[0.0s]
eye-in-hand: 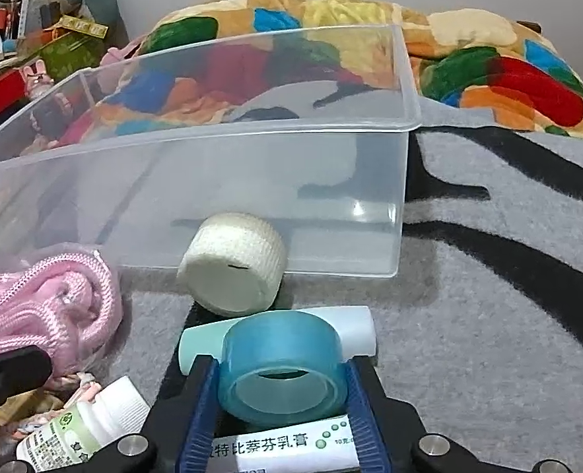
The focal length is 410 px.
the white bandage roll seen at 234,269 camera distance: 14.4cm
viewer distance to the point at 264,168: 14.1cm
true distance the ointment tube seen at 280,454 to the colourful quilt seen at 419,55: 74.3cm
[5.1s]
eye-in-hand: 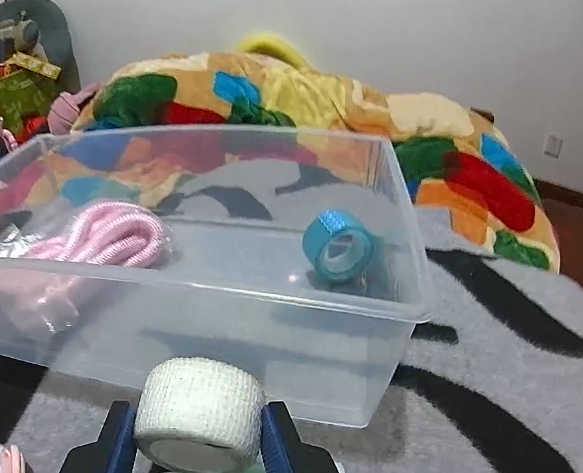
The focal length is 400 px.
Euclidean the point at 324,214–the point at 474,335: 10.8cm
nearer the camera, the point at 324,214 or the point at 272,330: The point at 272,330
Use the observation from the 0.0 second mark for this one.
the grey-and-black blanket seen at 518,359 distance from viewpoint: 12.6cm
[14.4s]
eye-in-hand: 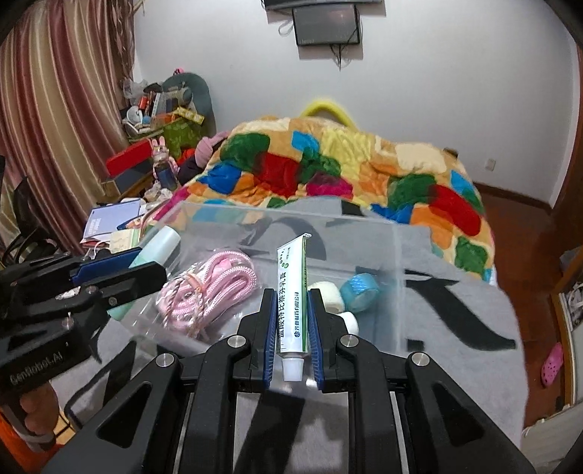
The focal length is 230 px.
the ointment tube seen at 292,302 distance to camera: 11.3cm
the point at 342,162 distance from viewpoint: 71.7cm
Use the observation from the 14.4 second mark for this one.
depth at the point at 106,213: 71.4cm
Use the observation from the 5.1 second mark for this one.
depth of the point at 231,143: 25.4cm
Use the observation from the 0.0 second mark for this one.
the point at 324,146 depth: 13.1cm
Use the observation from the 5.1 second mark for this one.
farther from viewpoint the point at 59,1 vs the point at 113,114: The point at 59,1
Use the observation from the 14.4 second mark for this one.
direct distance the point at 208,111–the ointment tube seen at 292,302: 180.4cm
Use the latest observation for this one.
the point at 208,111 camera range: 149.2cm
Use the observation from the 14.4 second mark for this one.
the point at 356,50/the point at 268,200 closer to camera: The point at 268,200
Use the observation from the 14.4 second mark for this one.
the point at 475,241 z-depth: 41.6cm
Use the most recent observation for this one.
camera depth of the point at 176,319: 19.3cm
